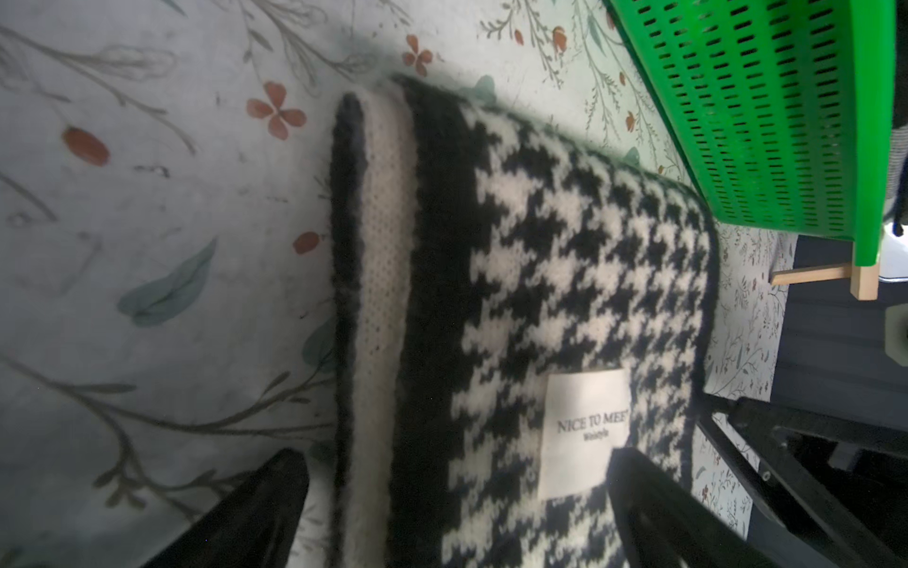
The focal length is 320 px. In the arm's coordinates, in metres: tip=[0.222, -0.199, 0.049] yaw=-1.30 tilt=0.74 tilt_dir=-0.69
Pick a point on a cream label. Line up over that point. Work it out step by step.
Cream label: at (584, 432)
Where the gripper would land: (453, 463)
Error right in the image ~ 0.053 m
Error up in the image ~ -0.003 m
Image right, in the arm's axes = (cos(yaw), sin(yaw)) = (cos(-1.30), sin(-1.30)) = (0.267, -0.964)
Image up, in the arm's axes = (-sin(yaw), cos(yaw)) = (0.964, 0.267)
Move = error right * image right + error up * image up = 0.053 * (0.267, -0.964) + (-0.003) * (0.964, 0.267) = (0.011, -0.052) m
Goal = tip + move = (0.222, -0.199) + (0.011, -0.052) = (0.233, -0.251) m
Length of the move = sqrt(0.011**2 + (-0.052)**2) = 0.053 m
Lined up already (within 0.02 m)? 0.053 >= 0.02, so no
